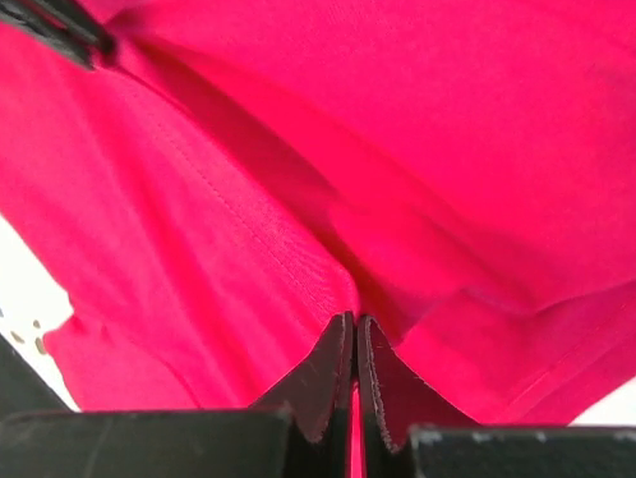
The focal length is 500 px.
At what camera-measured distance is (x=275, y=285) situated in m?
0.244

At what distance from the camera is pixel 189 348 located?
0.291 metres

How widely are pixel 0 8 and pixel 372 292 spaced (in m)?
0.147

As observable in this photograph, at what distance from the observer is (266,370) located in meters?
0.265

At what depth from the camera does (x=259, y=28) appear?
0.581 feet

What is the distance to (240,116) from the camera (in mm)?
200

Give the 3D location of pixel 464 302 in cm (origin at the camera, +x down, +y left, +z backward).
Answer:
(2.4, -5.5, -18.3)

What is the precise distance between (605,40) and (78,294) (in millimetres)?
307

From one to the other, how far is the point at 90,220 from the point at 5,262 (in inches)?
5.07

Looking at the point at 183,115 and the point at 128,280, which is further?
the point at 128,280

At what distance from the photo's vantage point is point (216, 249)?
0.840 feet

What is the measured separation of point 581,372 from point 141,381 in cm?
26.3

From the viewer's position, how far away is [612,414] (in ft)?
0.574

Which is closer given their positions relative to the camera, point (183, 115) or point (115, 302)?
point (183, 115)

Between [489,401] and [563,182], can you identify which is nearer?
[563,182]

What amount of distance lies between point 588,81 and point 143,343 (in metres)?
0.274

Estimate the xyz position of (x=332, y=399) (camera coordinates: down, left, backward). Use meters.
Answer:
(0.027, -0.002, -0.084)

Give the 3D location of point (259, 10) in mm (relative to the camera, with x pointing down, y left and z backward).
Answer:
(-76, 19, -175)

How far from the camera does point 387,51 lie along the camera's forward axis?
0.163 meters

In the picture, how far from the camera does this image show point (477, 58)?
15.0cm

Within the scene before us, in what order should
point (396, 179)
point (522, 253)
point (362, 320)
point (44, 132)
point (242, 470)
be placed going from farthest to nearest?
point (44, 132), point (396, 179), point (522, 253), point (362, 320), point (242, 470)

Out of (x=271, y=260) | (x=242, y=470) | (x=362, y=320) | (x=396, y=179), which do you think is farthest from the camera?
(x=271, y=260)

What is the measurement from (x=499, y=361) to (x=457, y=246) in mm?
48
